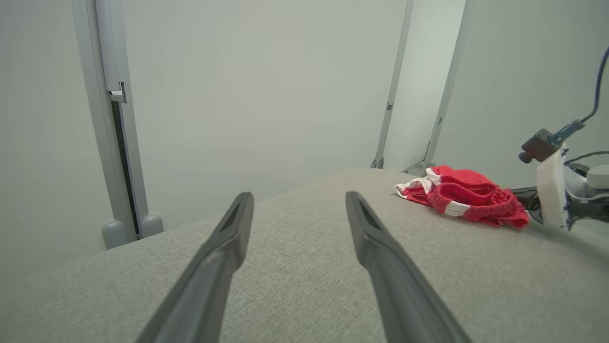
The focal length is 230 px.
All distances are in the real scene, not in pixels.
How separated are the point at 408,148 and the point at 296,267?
1363 millimetres

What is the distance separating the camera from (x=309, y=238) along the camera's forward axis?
0.250 metres

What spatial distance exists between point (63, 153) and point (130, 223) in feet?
0.591

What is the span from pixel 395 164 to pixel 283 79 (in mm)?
932

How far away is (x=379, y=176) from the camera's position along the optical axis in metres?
0.512

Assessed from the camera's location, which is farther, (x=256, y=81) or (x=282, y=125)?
(x=282, y=125)

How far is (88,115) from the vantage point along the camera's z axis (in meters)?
0.381

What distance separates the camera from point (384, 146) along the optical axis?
1164 mm

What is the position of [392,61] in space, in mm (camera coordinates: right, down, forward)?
(368, -507, 968)

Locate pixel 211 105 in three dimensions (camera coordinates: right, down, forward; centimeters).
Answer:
(-20.3, -16.9, 51.0)

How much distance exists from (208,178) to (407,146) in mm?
1184

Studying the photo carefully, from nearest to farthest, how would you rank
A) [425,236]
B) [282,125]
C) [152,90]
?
[425,236], [152,90], [282,125]

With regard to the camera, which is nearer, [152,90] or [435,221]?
[435,221]

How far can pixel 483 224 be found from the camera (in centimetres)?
32.4

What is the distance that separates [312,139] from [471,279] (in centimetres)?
62.9

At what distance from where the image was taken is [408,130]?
129.0cm

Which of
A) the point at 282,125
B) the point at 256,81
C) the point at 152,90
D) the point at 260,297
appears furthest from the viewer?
the point at 282,125

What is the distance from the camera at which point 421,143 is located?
1.413 metres

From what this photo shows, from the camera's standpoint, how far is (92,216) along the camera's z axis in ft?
1.422

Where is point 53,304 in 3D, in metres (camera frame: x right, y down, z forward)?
(-0.177, 0.086, 0.153)

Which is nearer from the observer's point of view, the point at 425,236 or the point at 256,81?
the point at 425,236

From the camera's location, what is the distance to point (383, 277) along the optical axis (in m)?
0.069

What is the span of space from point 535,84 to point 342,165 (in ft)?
2.509
